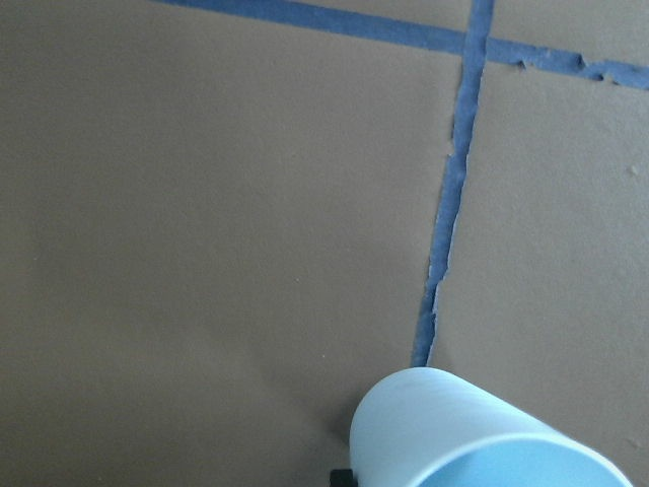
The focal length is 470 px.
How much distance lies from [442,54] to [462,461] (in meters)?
0.170

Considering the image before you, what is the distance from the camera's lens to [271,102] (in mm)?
194

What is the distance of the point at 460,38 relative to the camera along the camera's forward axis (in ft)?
0.648

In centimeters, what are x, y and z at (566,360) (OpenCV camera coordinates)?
(10.8, 5.1, 21.1)

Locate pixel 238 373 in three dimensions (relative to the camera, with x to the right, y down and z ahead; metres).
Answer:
(-0.037, 0.054, 0.201)

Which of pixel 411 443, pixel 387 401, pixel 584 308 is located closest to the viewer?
pixel 411 443

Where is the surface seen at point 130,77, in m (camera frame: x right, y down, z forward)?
(-0.078, -0.068, 0.190)

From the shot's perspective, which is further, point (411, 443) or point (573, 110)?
point (573, 110)

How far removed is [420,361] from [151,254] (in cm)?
12.3

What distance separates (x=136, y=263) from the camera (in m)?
0.195

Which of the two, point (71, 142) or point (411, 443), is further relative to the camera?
point (71, 142)

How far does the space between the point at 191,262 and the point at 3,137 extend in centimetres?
8.9

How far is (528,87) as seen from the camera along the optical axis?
20.1 cm

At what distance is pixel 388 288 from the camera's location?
0.667 feet

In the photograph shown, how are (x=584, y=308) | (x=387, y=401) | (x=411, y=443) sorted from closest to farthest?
1. (x=411, y=443)
2. (x=387, y=401)
3. (x=584, y=308)

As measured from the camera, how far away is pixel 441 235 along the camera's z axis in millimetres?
203

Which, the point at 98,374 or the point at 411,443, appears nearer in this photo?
the point at 411,443

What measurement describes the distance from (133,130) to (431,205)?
0.127 meters

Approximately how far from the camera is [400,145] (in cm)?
19.9

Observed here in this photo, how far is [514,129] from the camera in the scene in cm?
20.2

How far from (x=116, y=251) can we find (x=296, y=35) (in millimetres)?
116

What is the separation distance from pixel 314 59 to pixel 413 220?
7.9 cm

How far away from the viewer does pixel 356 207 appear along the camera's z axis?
7.87 inches
